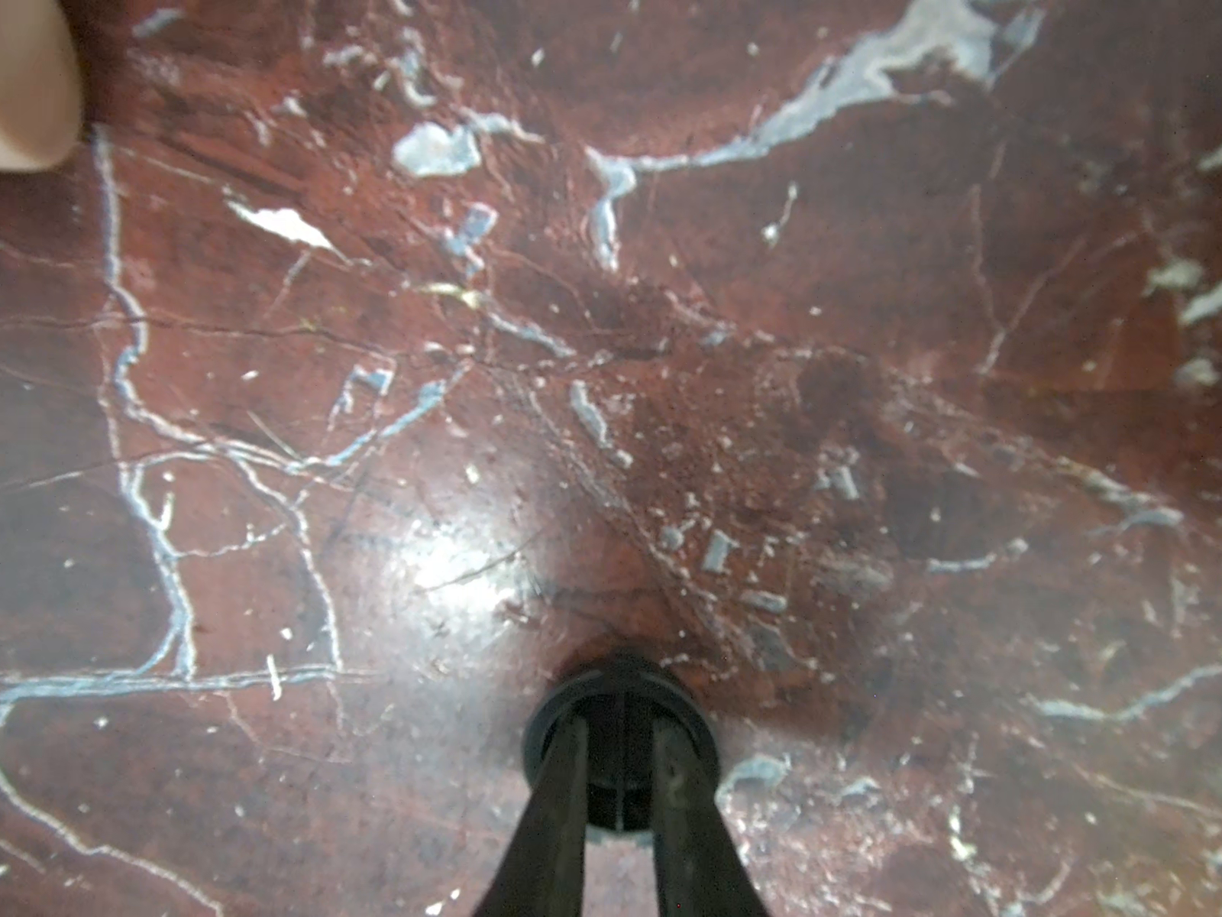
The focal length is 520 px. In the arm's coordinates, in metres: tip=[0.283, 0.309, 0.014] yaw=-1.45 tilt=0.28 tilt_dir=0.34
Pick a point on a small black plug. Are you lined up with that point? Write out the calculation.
Small black plug: at (622, 699)
Spot straight below the gripper: (619, 743)
Gap right in the image ≈ 0.000 m
Gap up in the image ≈ 0.008 m
Image right, in the arm's axes = (cos(yaw), sin(yaw)) = (cos(-1.45), sin(-1.45)) = (0.121, -0.993)
Image up, in the arm's axes = (-sin(yaw), cos(yaw)) = (0.993, 0.121)
Move = gap right × image right + gap up × image up = 0.000 × (0.121, -0.993) + 0.008 × (0.993, 0.121) = (0.008, 0.001) m
New position = tip + move = (0.283, 0.309) + (0.008, 0.001) = (0.291, 0.310) m
Distance to move = √(0.008² + 0.001²) = 0.008 m
Lined up (within 0.02 m)? 0.008 < 0.02, so yes
